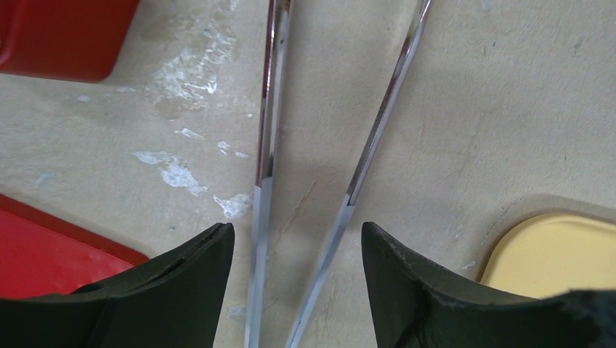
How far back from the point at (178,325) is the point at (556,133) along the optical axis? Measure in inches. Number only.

3.1

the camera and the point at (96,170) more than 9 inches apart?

Nope

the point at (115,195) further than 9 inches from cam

Nope

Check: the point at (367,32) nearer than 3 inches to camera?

Nope

